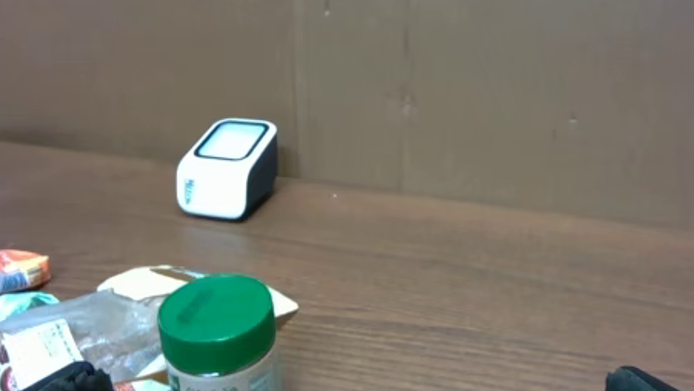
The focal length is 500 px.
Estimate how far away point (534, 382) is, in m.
0.35
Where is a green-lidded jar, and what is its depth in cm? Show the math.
Pixel: (214, 314)
Edge pixels: (168, 369), (276, 351)
Size in pixels = sqrt((276 - 168)**2 + (369 - 351)**2) = 109 px
True size ~ 6.0 cm
Distance = focal length * true size / size in pixels = 500 * 6.0 / 109 = 27.5 cm
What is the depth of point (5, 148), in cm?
82.4
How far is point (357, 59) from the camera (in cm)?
61.2
